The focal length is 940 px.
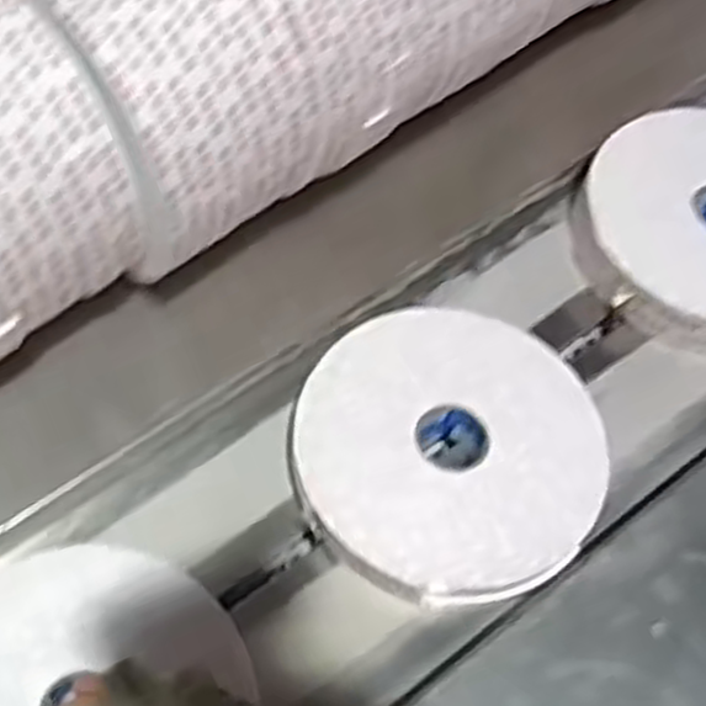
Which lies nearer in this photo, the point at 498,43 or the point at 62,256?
the point at 62,256

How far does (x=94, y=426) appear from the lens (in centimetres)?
51.6

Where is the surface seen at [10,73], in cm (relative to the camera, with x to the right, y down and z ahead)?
(-16.2, -13.1, 42.9)

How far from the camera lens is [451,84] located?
59.2 cm

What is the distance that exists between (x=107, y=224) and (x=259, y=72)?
0.108 m

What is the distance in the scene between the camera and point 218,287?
592 millimetres

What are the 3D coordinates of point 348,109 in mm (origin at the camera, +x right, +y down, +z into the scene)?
(-6, -131, 527)

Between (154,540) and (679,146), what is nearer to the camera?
(154,540)

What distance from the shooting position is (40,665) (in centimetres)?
44.0

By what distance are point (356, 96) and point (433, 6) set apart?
6.2cm

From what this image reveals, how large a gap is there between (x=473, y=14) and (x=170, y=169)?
0.687 feet

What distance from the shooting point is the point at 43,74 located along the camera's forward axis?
43.7 centimetres

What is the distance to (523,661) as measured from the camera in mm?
485

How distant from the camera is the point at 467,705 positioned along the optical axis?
46.9cm

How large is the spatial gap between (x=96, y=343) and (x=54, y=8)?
193 mm

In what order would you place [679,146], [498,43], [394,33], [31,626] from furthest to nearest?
[679,146] > [498,43] > [394,33] > [31,626]

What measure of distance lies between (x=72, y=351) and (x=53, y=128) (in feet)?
0.508

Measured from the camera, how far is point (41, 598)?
451 mm

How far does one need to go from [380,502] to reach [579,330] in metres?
0.220

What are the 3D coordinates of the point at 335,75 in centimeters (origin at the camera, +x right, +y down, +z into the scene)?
(-1.2, -14.5, 51.0)

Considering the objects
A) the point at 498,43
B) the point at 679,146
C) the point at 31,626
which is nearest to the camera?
the point at 31,626

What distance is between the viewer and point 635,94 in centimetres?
83.7

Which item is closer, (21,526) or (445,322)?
(21,526)
